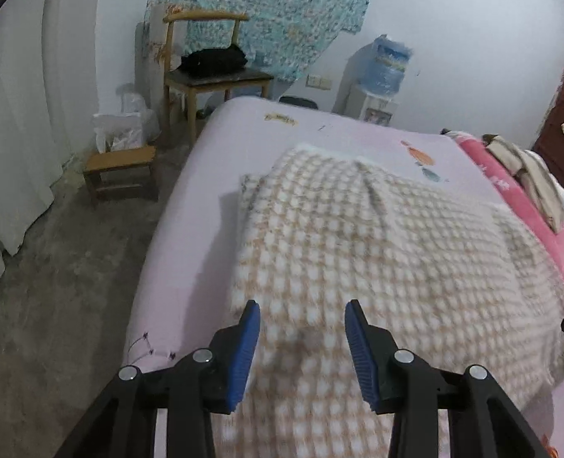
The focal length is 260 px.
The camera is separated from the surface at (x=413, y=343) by 13 cm.
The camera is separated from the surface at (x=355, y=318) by 10 cm.
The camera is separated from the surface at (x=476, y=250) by 19 cm.
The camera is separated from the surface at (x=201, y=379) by 7 cm.
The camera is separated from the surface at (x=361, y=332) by 9 cm.
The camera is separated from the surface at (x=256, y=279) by 15 cm.
